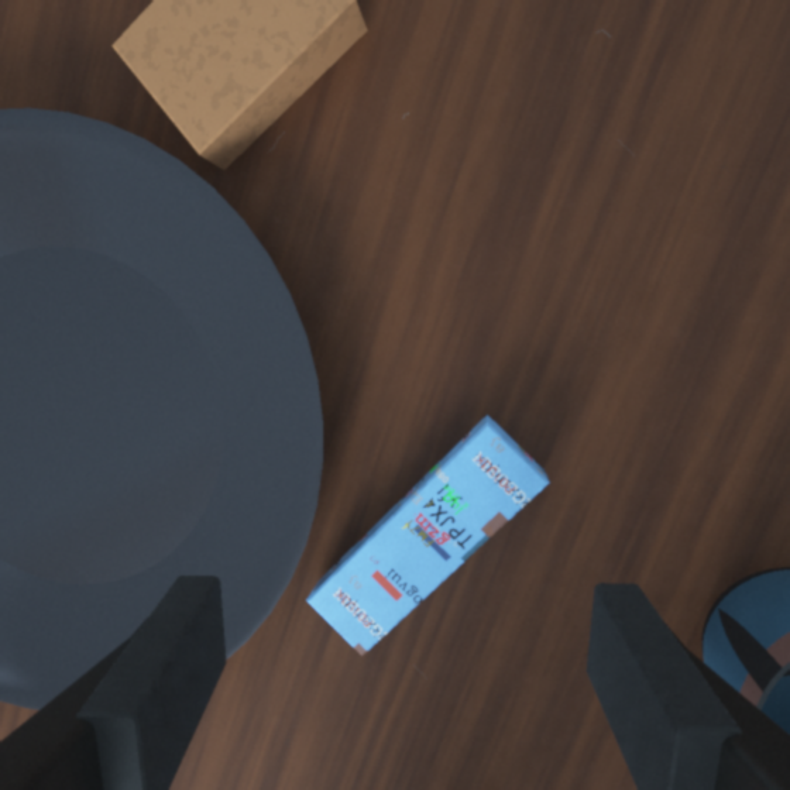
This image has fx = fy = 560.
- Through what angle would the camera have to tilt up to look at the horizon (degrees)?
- ~79°
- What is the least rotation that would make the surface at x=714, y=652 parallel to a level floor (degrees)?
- ~81°
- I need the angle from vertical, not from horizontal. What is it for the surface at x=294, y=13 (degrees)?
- ~90°
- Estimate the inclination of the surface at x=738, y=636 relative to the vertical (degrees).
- ~5°
